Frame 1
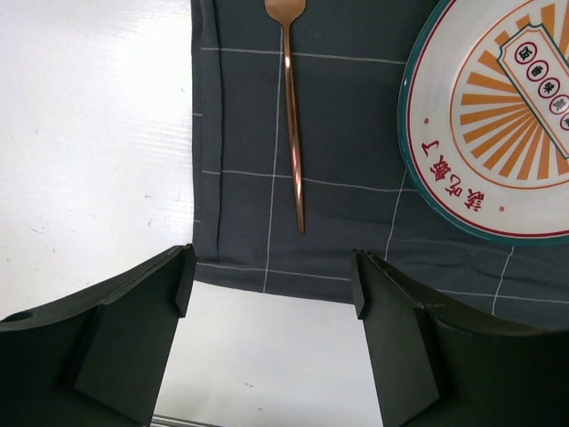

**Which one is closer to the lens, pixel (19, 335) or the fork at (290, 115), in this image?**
pixel (19, 335)

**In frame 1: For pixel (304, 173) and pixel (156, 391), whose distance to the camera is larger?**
pixel (304, 173)

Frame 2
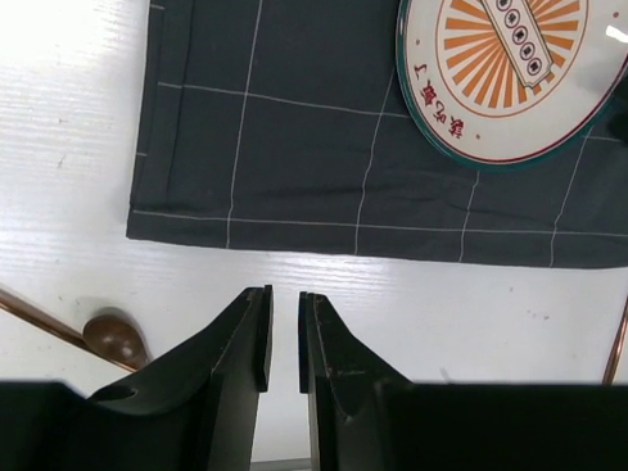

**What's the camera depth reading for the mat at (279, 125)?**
13.4in

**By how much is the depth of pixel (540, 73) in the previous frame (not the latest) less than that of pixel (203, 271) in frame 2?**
6.0in

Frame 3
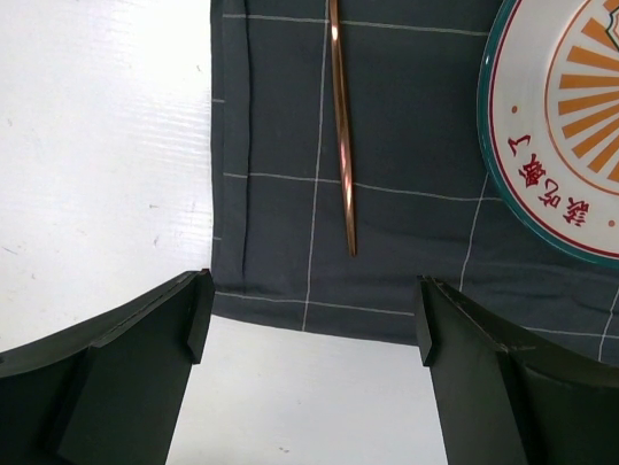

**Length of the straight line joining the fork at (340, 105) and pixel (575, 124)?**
5.0in

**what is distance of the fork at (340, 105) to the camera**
9.8in

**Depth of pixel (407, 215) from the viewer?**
10.7in

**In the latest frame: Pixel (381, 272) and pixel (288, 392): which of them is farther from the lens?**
pixel (288, 392)

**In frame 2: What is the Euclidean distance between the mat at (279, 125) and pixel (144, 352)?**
7.8in

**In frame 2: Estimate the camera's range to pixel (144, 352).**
15.0in

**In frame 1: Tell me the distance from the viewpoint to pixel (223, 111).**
10.0in

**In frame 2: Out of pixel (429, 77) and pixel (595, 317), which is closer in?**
pixel (429, 77)

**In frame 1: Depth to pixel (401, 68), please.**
9.0in

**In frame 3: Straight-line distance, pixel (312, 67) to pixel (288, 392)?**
9.6in

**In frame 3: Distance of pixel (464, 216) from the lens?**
10.5in

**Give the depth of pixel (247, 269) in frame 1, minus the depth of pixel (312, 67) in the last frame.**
2.5in

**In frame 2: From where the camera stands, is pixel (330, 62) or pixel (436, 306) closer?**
pixel (330, 62)

